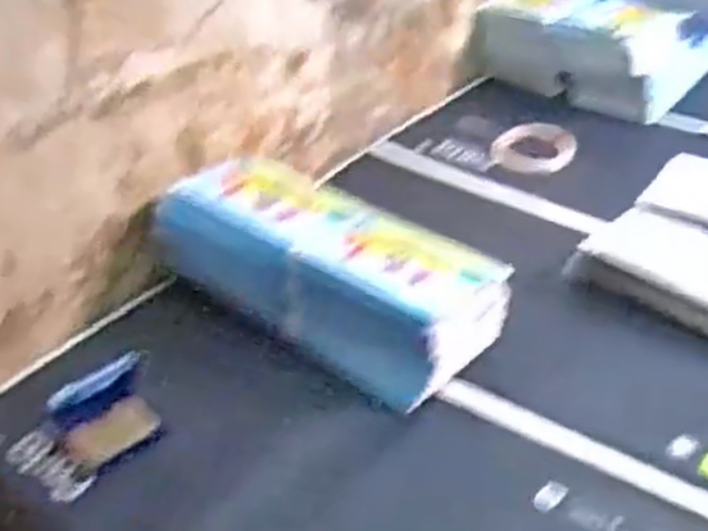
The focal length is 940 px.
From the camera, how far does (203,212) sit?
940 mm

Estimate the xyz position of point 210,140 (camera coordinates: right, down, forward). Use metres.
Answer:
(-0.143, -0.135, 1.029)

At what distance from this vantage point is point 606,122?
1.269 m

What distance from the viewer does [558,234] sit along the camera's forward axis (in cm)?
97.2

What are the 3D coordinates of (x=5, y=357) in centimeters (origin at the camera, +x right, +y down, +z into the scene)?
(-29.7, 7.5, 92.6)

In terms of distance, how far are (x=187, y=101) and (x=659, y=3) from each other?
0.736 m

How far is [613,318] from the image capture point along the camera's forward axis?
34.89 inches

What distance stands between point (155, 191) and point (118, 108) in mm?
99

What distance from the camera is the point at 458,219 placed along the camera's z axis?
102.6cm

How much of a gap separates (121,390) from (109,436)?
45 mm

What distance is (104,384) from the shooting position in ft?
2.817

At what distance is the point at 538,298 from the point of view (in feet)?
3.001

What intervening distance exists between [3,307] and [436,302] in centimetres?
37.9

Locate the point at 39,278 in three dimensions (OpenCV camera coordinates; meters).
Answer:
(-0.273, 0.006, 0.928)

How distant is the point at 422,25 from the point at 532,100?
218 mm

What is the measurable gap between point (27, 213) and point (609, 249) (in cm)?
53.8

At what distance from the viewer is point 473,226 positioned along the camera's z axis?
3.314ft

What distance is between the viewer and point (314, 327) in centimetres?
88.4
